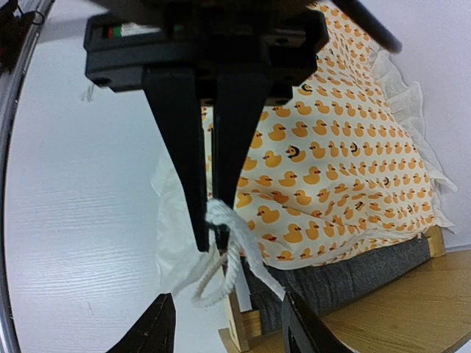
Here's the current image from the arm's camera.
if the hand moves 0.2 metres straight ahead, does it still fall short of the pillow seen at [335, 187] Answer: nope
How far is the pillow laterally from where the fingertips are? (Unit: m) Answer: About 0.101 metres right.
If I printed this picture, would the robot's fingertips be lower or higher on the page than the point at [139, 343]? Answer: The robot's fingertips are higher in the picture.
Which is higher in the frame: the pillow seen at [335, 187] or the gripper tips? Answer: In the frame, the pillow seen at [335, 187] appears higher than the gripper tips.
